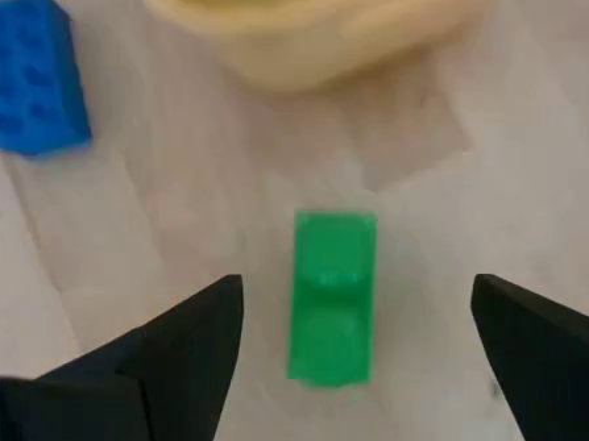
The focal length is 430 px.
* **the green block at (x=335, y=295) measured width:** 1.2 inches.
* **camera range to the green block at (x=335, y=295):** 5.9 inches.
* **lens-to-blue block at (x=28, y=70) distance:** 6.5 inches.
